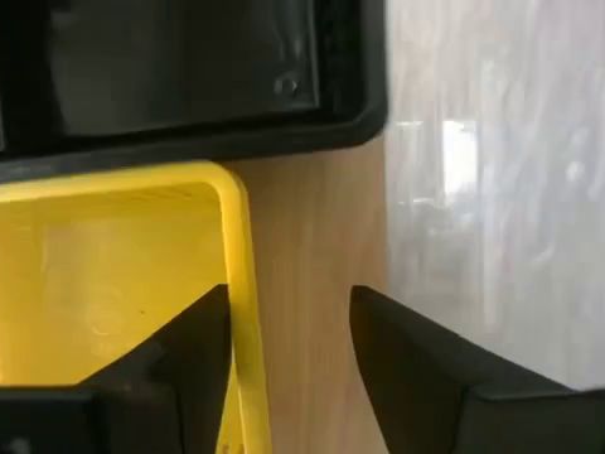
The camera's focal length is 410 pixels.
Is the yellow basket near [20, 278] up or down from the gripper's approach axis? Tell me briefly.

Go down.

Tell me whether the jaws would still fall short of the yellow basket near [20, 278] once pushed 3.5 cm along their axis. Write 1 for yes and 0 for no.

1

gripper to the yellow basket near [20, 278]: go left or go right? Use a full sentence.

To center on the yellow basket near [20, 278], the arm must translate left.

